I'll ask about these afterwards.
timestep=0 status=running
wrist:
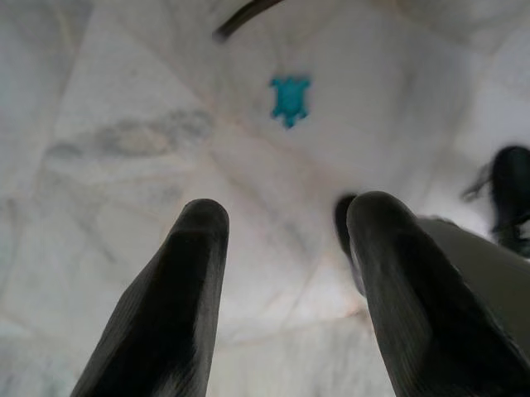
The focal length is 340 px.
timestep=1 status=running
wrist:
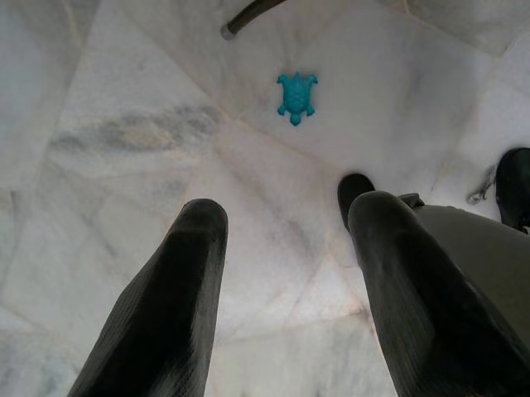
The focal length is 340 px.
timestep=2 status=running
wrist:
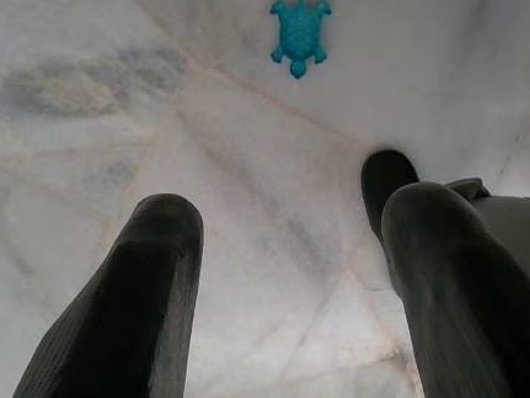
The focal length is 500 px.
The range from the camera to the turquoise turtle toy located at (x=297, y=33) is 587 mm.
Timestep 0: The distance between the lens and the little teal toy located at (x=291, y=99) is 596 mm.
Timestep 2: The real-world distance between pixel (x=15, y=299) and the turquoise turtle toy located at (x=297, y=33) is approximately 544 mm.
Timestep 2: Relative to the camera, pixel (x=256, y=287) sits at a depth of 664 mm.
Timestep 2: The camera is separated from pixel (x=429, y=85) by 595 mm.
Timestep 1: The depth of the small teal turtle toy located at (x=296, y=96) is 595 mm.
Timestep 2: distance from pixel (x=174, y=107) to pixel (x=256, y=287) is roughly 258 mm
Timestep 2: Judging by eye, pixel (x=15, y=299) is 725 mm from the camera.
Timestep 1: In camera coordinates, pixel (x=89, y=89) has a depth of 676 mm.
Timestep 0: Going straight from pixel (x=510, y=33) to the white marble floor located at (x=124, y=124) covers 710 mm.
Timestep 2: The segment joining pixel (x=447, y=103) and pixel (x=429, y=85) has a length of 29 mm.
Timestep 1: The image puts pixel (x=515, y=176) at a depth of 570 mm.
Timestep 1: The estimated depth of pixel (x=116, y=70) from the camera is 661 mm.
